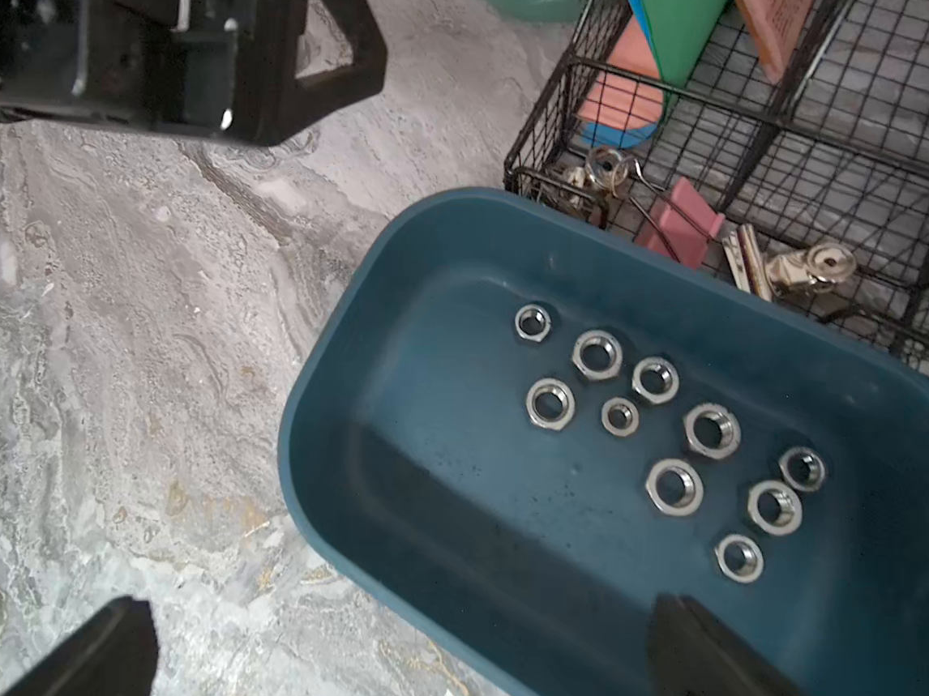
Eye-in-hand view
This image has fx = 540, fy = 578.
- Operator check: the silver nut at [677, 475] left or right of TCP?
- right
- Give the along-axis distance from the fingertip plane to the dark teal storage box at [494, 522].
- approx. 135 mm
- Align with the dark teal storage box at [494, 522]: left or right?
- right
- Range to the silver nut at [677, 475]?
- approx. 259 mm
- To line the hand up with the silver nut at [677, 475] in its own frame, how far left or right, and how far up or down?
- right 127 mm, down 91 mm
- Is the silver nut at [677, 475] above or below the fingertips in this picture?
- above
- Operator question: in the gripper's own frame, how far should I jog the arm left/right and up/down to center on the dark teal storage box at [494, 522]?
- right 41 mm, down 116 mm
